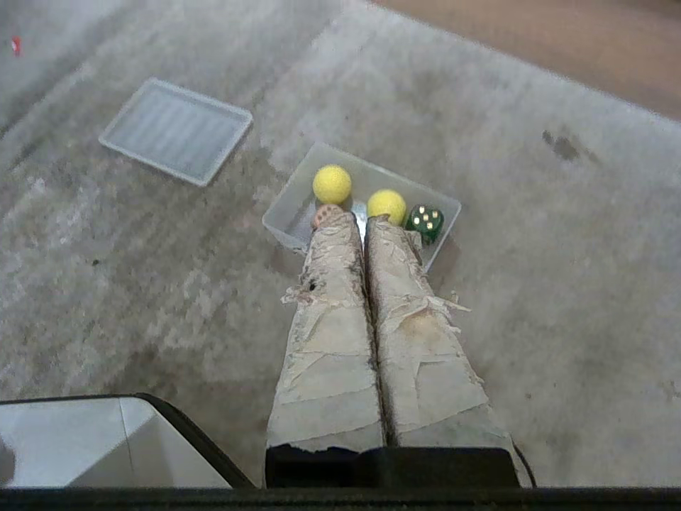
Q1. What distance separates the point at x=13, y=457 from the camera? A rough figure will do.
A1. About 43 centimetres.

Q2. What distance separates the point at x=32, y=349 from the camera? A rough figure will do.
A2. About 74 centimetres.

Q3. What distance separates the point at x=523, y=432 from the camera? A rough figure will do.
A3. About 65 centimetres.

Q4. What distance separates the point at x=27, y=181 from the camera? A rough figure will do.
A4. About 88 centimetres.

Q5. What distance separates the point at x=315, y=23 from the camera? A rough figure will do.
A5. About 102 centimetres.

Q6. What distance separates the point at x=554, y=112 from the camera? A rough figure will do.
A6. About 88 centimetres.

